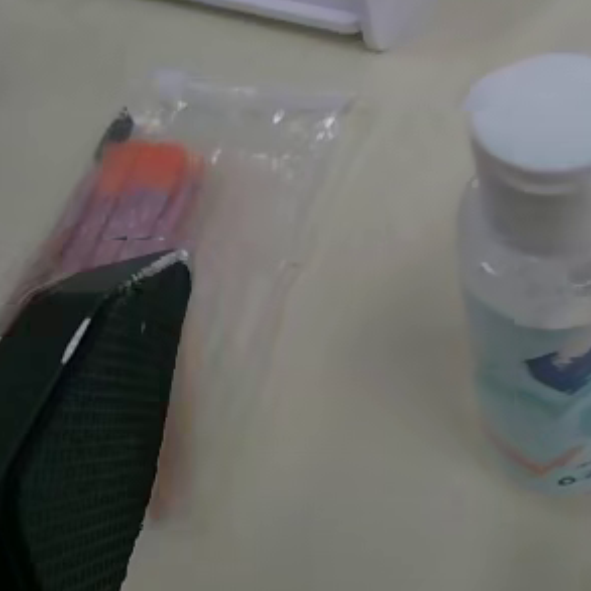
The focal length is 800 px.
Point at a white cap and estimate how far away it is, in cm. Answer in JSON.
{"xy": [553, 117], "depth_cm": 10.4}
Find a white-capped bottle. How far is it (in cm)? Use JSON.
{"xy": [557, 222], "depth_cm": 10.8}
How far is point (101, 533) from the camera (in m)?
0.072
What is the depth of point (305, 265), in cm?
22.7
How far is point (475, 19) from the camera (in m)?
0.291
